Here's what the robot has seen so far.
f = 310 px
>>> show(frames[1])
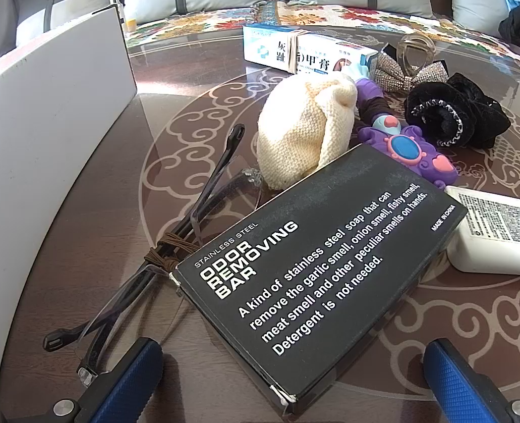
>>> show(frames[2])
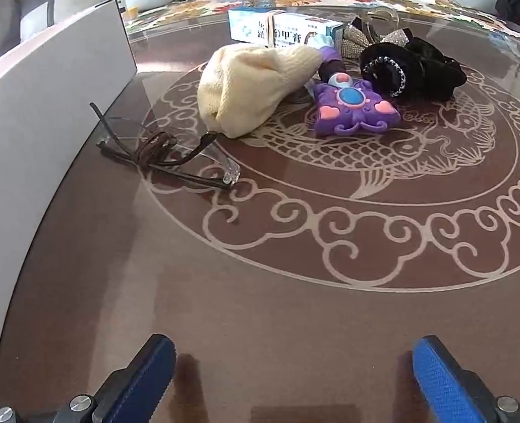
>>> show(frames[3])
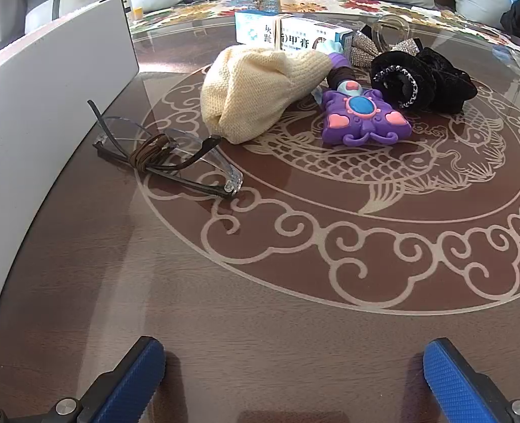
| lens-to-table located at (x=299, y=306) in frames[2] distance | 13 cm |
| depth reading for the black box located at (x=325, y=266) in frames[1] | 9 cm |
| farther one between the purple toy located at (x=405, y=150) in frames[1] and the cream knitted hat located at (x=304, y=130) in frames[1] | The purple toy |
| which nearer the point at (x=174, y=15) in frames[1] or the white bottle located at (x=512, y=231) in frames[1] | The white bottle located at (x=512, y=231) in frames[1] |
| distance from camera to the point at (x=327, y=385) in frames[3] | 10 cm |
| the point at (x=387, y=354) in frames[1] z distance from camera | 10 cm |
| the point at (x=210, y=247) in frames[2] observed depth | 15 cm |
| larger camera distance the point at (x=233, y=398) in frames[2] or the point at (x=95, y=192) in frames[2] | The point at (x=95, y=192) in frames[2] |
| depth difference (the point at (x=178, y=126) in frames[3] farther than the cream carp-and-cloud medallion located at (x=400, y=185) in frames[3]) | 6 cm |
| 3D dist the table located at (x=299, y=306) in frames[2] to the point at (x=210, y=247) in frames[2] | 5 cm |
